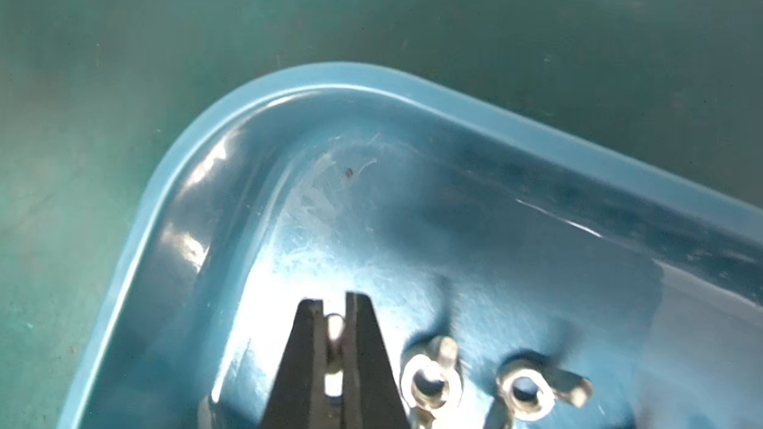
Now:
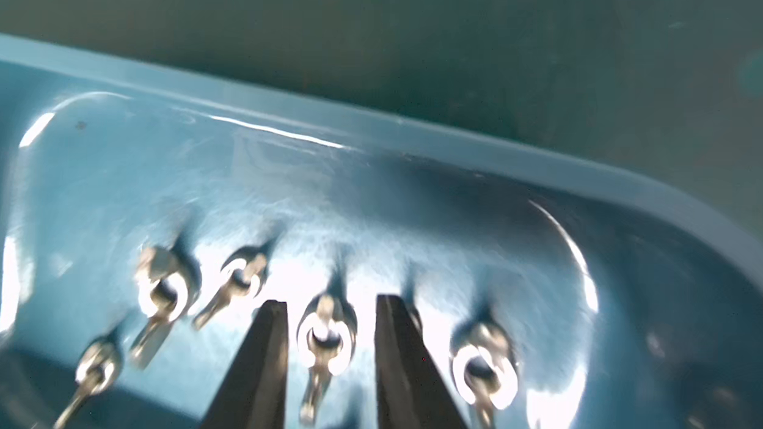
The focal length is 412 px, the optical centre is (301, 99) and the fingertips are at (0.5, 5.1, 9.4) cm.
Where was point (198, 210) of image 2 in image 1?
[477, 299]
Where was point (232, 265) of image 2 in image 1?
[518, 375]
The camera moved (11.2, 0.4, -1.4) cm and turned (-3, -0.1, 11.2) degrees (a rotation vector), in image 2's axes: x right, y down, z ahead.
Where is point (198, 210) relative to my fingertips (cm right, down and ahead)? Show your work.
Match in image 1: (477, 299)
Lens distortion: small
Corrected for the turn = (477, 299) rotated by (3, 0.1, -11.2) degrees = (507, 236)
Parallax in x = 507 - 198 = 309 px
Pixels from centre = 507 - 301 = 206 px
Depth = (focal length * move right - pixels from centre * move ahead) / parallax = (412 * 11.2 - 206 * (-1.4)) / 309 = (4614.4 - (-288.4)) / 309 = 4902.8 / 309 = 15.9 cm
Right of the camera: about -4.0 cm
Down from the camera: about 4.0 cm
Offset = (right, down, depth) - fingertips = (-4.0, 4.0, 15.9) - (0.5, 5.1, 9.4) = (-4.5, -1.1, 6.5) cm
Between the fingers? no
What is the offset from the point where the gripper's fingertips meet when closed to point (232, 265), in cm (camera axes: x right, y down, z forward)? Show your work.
Match in image 1: (518, 375)
Lens distortion: small
Corrected for the turn = (518, 375) rotated by (3, 0.1, -11.2) degrees = (558, 300)
Parallax in x = 558 - 232 = 326 px
Pixels from centre = 558 - 301 = 257 px
Depth = (focal length * move right - pixels from centre * move ahead) / parallax = (412 * 11.2 - 257 * (-1.4)) / 326 = (4614.4 - (-359.8)) / 326 = 4974.2 / 326 = 15.3 cm
Right of the camera: about -2.6 cm
Down from the camera: about 5.7 cm
Offset = (right, down, depth) - fingertips = (-2.6, 5.7, 15.3) - (0.5, 5.1, 9.4) = (-3.1, 0.6, 5.9) cm
Between the fingers? no
